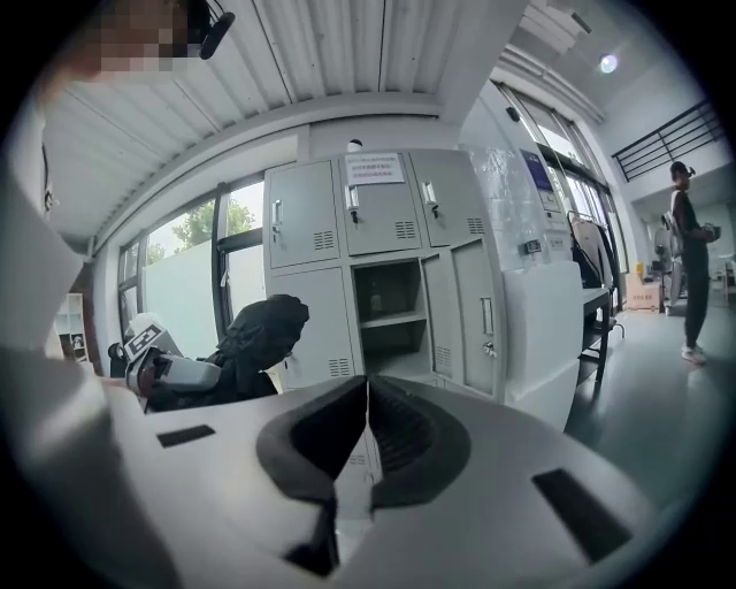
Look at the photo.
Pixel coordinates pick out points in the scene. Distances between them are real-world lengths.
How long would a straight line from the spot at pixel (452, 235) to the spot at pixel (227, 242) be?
1667 mm.
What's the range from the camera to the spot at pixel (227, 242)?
1230 mm.
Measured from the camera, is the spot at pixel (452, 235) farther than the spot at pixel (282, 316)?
Yes.
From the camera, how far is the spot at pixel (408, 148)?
590 mm.
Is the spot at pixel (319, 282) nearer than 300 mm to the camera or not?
No.
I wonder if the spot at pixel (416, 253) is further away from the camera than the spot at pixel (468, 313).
Yes.
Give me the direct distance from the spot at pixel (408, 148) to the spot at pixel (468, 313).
678 mm.
